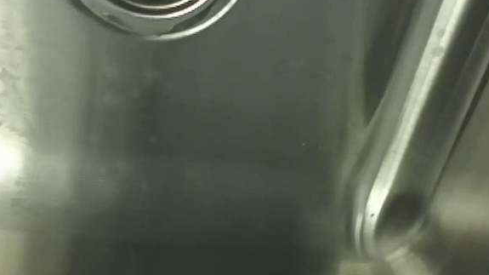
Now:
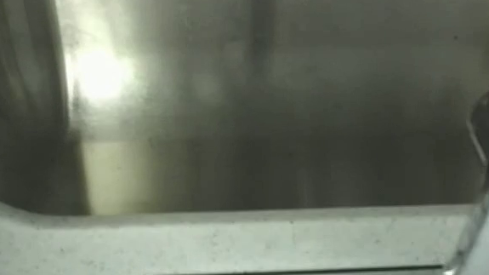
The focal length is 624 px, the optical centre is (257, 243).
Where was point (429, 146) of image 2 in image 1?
[237, 262]
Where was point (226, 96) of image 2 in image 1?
[33, 188]
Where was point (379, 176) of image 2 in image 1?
out of view
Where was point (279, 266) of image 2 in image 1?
out of view
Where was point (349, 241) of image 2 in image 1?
out of view
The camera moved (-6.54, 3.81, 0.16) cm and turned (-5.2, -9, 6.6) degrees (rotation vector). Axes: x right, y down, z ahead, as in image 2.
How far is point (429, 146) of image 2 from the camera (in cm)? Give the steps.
In image 1: (237, 262)
Lens distortion: small
Corrected for the turn = (237, 262) rotated by (5.2, 9, -6.6) degrees = (334, 202)
Shift in x = 334 - 429 = -95 px
Pixels from centre = 334 - 257 = 77 px
Depth = (focal length × move right - pixels from centre × move ahead) / shift = (624 × (-6.54) - 77 × 0.16) / (-95) = (-4080.96 - 12.32) / (-95) = -4093.28 / (-95) = 43.1 cm
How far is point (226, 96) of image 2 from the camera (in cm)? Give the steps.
In image 1: (33, 188)
Lens distortion: small
Corrected for the turn = (33, 188) rotated by (5.2, 9, -6.6) degrees = (129, 154)
Shift in x = 129 - 226 = -97 px
Pixels from centre = 129 - 257 = -128 px
Depth = (focal length × move right - pixels from centre × move ahead) / shift = (624 × (-6.54) - (-128) × 0.16) / (-97) = (-4080.96 - (-20.48)) / (-97) = -4060.48 / (-97) = 41.9 cm
